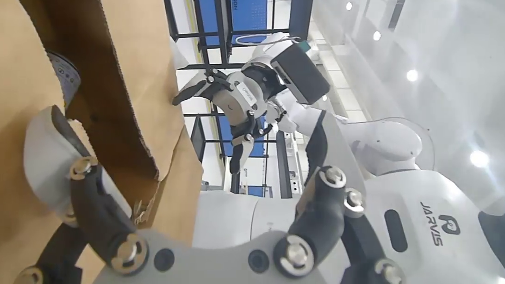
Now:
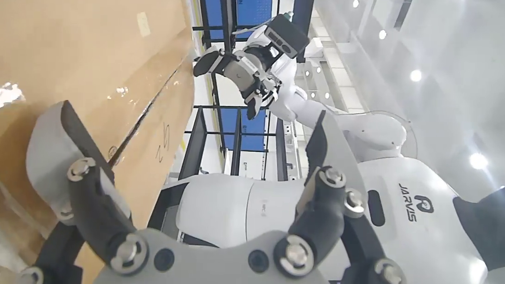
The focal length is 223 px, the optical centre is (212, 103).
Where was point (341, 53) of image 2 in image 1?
[337, 56]
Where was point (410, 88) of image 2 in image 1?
[407, 88]
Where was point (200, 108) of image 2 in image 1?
[197, 116]
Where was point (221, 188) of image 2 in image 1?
[224, 206]
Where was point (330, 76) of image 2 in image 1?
[326, 78]
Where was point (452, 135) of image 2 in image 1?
[451, 134]
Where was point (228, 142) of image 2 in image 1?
[228, 149]
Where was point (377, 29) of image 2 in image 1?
[372, 31]
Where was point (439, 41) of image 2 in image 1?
[434, 41]
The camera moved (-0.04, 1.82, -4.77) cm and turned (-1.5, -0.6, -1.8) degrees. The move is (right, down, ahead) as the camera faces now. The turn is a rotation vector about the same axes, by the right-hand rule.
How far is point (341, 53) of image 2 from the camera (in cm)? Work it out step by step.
Same point in image 1: (337, 56)
Lens distortion: small
Corrected for the turn = (337, 56) rotated by (1.5, 0.6, 1.8) degrees = (342, 54)
Parallax in x = 342 − 341 = 1 px, too small to triangulate
Depth by eye ≈ 594.4 cm
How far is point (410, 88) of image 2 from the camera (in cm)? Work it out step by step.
Same point in image 1: (407, 88)
Lens distortion: too large to triangulate
Depth by eye ≈ 454.2 cm
